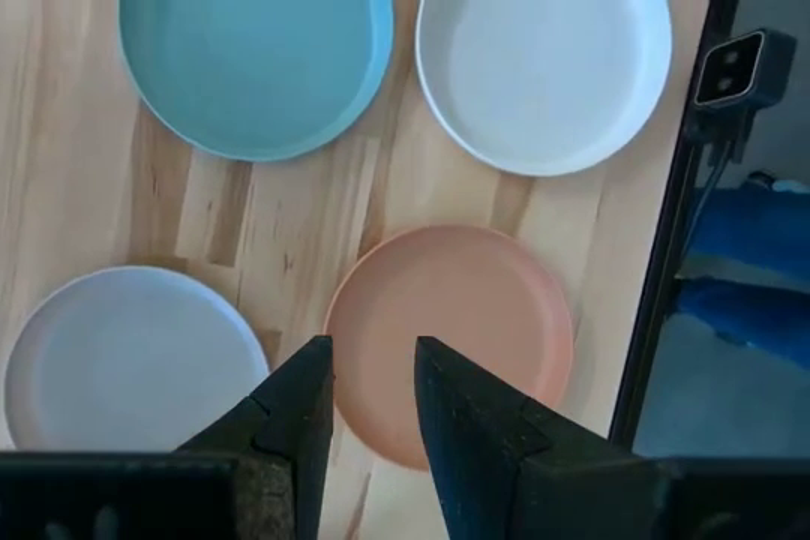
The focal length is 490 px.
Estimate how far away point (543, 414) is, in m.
0.07
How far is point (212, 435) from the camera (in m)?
0.06
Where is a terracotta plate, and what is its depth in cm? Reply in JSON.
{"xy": [447, 284], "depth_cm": 37.1}
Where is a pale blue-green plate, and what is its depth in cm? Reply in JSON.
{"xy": [258, 72], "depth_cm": 34.9}
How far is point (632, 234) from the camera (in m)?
0.38
